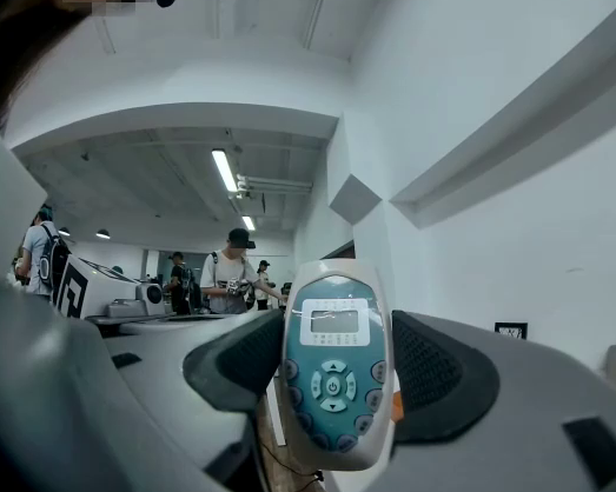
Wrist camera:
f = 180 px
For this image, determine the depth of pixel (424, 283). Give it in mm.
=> 719mm
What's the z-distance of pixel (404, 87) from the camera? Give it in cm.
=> 57cm
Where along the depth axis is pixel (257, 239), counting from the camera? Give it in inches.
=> 214in
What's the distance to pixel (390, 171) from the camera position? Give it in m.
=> 0.75m
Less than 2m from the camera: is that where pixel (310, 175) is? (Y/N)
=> N
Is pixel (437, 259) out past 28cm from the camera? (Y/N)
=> Y
